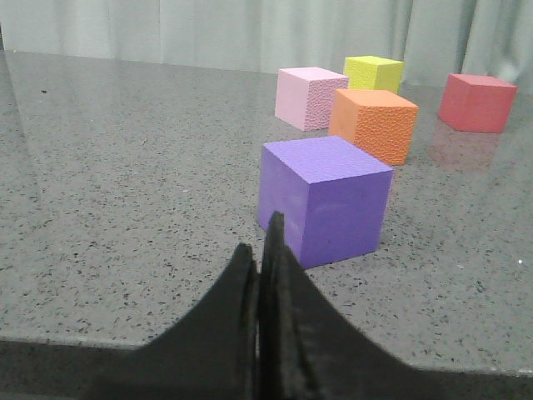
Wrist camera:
- Hey, how wide's the purple cube located at (325, 197)?
A) 0.15 m B) 0.08 m C) 0.04 m
- B) 0.08 m
